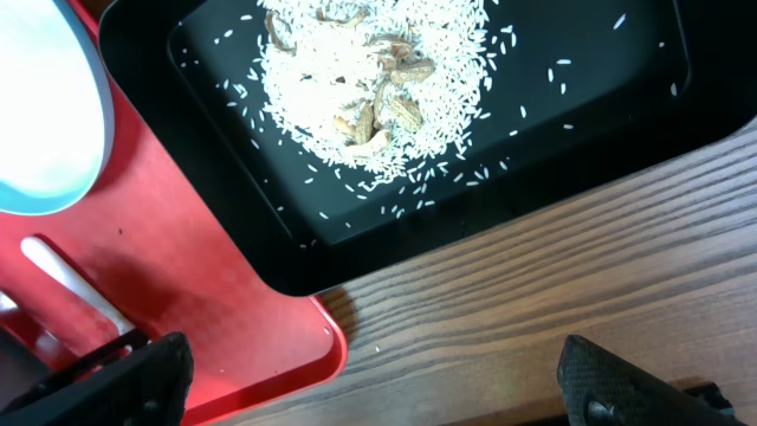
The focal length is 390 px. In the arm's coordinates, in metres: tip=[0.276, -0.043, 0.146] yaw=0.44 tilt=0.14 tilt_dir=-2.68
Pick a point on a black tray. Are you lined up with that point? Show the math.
Black tray: pixel (640, 124)
Spot straight below the gripper: (412, 164)
Offset right in the picture: about 0.120 m
Offset up in the picture: about 0.030 m
Picture right, in the arm's axes = (cos(yaw), sin(yaw)) = (cos(0.44), sin(0.44)) = (0.905, 0.426)
Picture up, in the arm's axes = (-sin(yaw), cos(yaw)) = (-0.426, 0.905)
Move = offset right * picture right + offset up * picture up = 0.120 * (0.905, 0.426) + 0.030 * (-0.426, 0.905) = (0.096, 0.078) m
Target = tip + move = (0.276, -0.043) + (0.096, 0.078) = (0.372, 0.035) m
Length of the move = sqrt(0.096^2 + 0.078^2) = 0.124 m
Lined up (within 0.02 m)? 0.124 >= 0.02, so no
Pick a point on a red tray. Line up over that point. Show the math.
Red tray: pixel (140, 236)
Spot straight below the gripper: (412, 164)
Offset right in the picture: about -0.208 m
Offset up in the picture: about -0.070 m
Picture right, in the arm's axes = (cos(yaw), sin(yaw)) = (cos(0.44), sin(0.44)) = (0.905, 0.426)
Picture up, in the arm's axes = (-sin(yaw), cos(yaw)) = (-0.426, 0.905)
Move = offset right * picture right + offset up * picture up = -0.208 * (0.905, 0.426) + (-0.070) * (-0.426, 0.905) = (-0.158, -0.152) m
Target = tip + move = (0.276, -0.043) + (-0.158, -0.152) = (0.118, -0.195) m
Length of the move = sqrt((-0.158)^2 + (-0.152)^2) = 0.219 m
Lined up before the move (within 0.02 m)? 0.219 >= 0.02, so no
